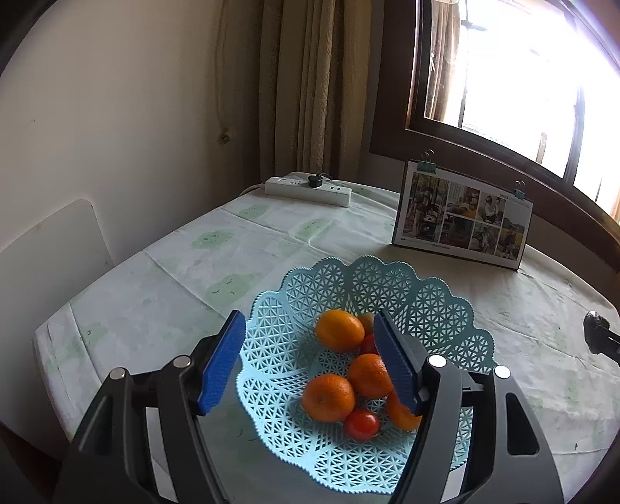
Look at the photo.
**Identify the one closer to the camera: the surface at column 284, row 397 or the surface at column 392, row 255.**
The surface at column 284, row 397.

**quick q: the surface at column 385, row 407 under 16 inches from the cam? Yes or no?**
Yes.

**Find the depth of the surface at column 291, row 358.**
7.6 inches.

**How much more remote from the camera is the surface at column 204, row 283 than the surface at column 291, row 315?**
2.4 inches.

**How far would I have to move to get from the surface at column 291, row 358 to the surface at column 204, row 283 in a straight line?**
5.9 inches.

